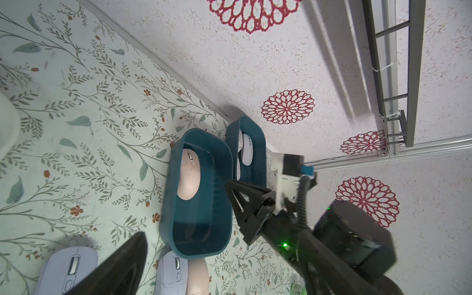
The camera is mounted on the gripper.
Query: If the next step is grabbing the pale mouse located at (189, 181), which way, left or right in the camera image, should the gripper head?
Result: left
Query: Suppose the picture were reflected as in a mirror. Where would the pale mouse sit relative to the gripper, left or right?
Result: right
